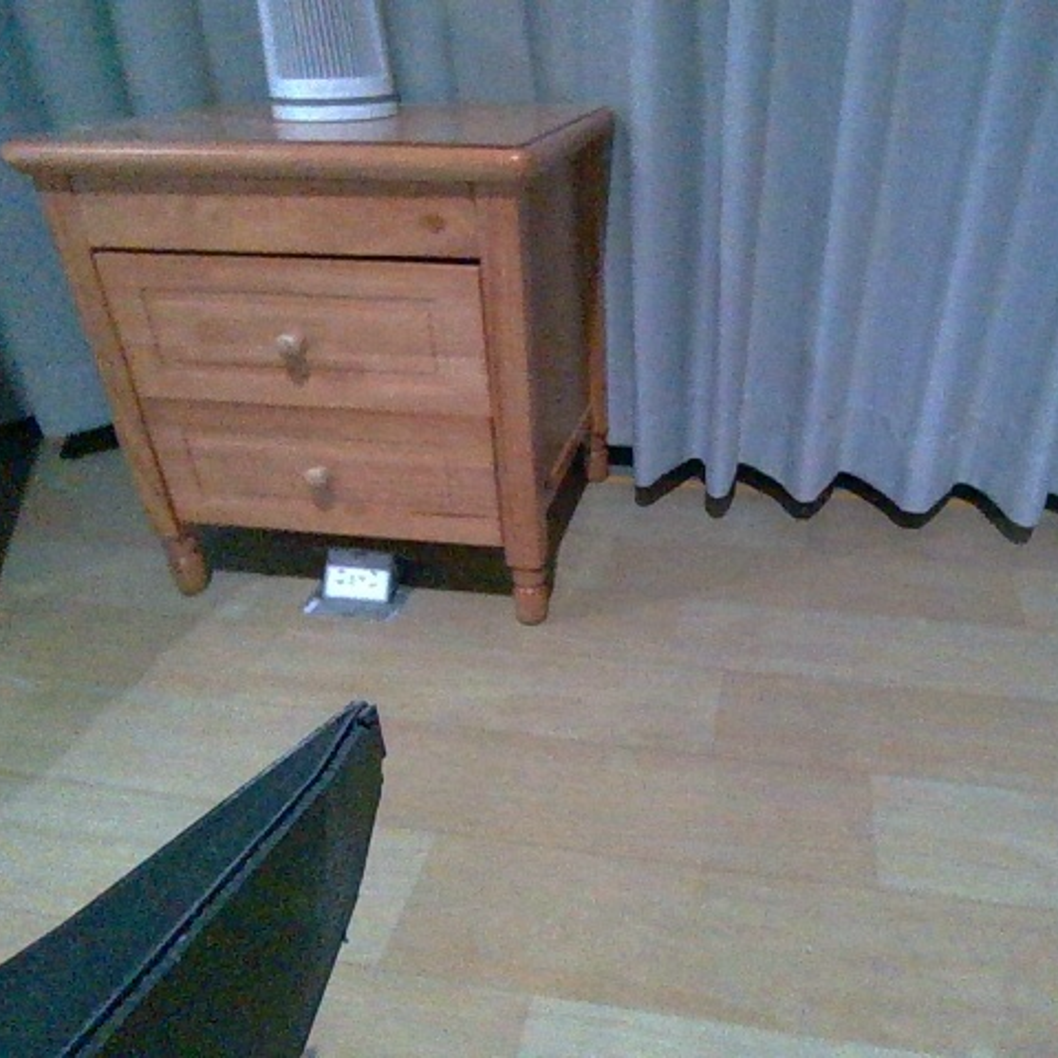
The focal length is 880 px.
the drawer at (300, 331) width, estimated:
14.1 centimetres
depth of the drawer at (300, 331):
82.5 centimetres
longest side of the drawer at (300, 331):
36.7 centimetres
